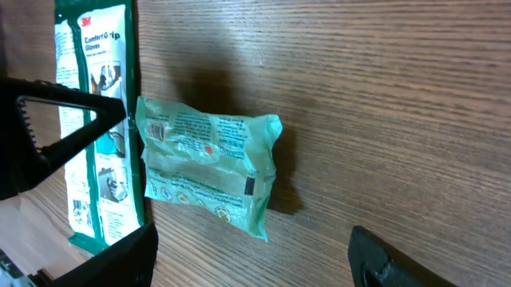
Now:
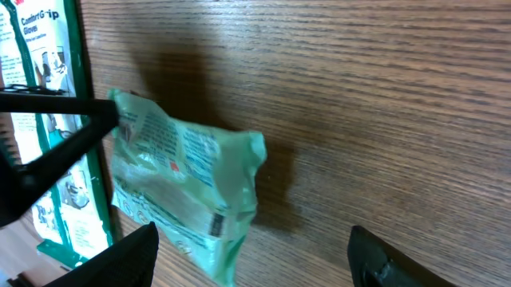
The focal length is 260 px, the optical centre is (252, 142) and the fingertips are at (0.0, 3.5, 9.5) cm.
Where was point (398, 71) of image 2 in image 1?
[401, 90]
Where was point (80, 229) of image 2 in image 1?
[114, 221]
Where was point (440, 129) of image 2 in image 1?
[433, 133]
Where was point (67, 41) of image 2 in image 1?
[124, 57]
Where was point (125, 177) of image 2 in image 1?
[162, 167]
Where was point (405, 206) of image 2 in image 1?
[407, 194]
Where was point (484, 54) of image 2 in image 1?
[463, 79]
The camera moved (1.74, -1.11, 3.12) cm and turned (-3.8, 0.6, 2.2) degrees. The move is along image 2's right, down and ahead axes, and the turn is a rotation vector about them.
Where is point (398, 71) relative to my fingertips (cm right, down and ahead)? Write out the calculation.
In image 1: (401, 90)
Lens distortion: small
Corrected for the turn = (401, 90) rotated by (3.8, -0.6, -2.2) degrees = (397, 66)
Parallax in y = 66 - 71 = -5 px, too small to triangulate
Depth ~ 9.6 cm
Right of the camera = (x - centre x) * depth / focal length = (398 - 252) * 9.6 / 260 = 5.4 cm
Down from the camera = (y - centre y) * depth / focal length = (71 - 142) * 9.6 / 260 = -2.6 cm
From the fingertips = (right, down, depth) - fingertips = (5.4, -2.6, 9.6) - (0.0, 3.5, 9.5) = (5.4, -6.1, 0.1) cm
If I closed now, would that point be between the fingertips? no
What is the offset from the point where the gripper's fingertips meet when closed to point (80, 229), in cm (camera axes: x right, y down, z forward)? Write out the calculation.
In image 1: (114, 221)
Lens distortion: small
Corrected for the turn = (114, 221) rotated by (3.8, -0.6, -2.2) degrees = (116, 208)
Parallax in x = 116 - 80 = 36 px
Pixels from centre = 116 - 252 = -136 px
Depth = (focal length * move right - pixels from centre * move ahead) / parallax = (260 * 1.74 - (-136) * 3.12) / 36 = (452.4 - (-424.32)) / 36 = 876.72 / 36 = 24.4 cm
Right of the camera ~ -16.5 cm
Down from the camera ~ 8.2 cm
From the fingertips = (right, down, depth) - fingertips = (-16.5, 8.2, 24.4) - (0.0, 3.5, 9.5) = (-16.5, 4.7, 14.9) cm
If I closed now, would that point be between the fingertips? no
